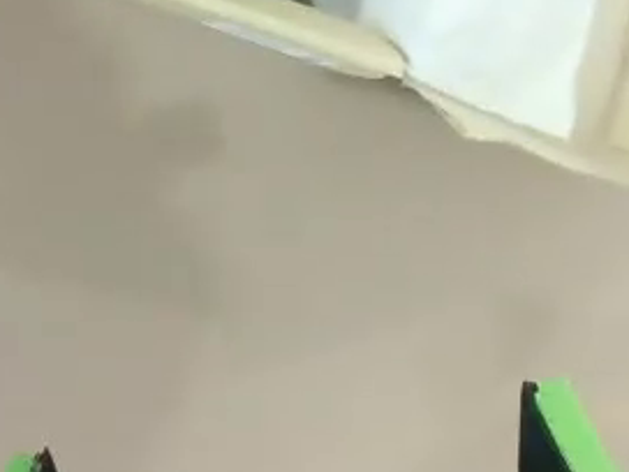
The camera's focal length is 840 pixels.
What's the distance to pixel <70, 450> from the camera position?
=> 43.5 cm
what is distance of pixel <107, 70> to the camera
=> 38.5 cm
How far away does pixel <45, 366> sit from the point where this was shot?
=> 41.8 cm
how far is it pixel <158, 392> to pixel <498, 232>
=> 20.8 cm
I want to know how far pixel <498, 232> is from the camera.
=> 46.9 cm
